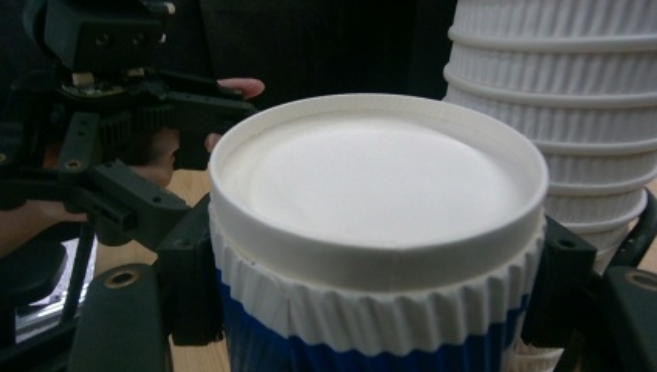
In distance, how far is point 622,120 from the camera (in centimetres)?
9.9

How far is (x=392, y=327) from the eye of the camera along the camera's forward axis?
50mm

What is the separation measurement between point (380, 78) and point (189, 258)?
4.816 feet

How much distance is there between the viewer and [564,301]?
71 mm

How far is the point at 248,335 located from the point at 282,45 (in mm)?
1240

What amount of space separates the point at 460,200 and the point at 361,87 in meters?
1.414

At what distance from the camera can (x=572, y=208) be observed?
11.4 centimetres

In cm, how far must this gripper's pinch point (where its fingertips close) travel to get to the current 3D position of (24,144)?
12.5

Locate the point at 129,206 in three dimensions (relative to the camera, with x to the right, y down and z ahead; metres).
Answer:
(-0.070, 0.008, 0.118)

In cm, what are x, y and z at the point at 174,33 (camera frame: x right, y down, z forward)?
(-46.4, -46.0, 101.2)

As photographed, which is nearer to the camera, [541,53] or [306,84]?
[541,53]

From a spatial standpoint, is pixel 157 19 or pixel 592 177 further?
pixel 157 19

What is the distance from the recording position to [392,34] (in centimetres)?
136.1

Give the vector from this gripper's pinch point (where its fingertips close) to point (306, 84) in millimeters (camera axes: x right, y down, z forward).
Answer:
(-92, -390, 1169)

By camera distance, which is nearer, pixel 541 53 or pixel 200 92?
pixel 541 53

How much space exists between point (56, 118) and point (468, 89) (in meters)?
0.180

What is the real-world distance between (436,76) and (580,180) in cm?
148.0

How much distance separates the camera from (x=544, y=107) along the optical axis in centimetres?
10.3

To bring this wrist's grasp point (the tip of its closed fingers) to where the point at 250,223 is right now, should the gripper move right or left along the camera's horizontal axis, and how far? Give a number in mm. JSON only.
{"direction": "left", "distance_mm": 21}

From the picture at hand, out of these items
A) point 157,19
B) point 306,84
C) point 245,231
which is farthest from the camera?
point 306,84

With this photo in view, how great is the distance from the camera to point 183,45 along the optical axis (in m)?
1.037

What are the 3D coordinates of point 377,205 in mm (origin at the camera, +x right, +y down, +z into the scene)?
(9, 4, 63)

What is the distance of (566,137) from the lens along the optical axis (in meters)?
0.104

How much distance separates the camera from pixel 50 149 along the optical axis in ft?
0.523

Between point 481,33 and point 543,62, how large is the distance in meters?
0.022

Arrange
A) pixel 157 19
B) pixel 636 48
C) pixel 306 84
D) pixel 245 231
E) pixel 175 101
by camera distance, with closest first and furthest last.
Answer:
pixel 245 231 < pixel 636 48 < pixel 157 19 < pixel 175 101 < pixel 306 84

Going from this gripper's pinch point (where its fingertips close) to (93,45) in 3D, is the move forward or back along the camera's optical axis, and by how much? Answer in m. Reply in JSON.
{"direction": "forward", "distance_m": 0.031}
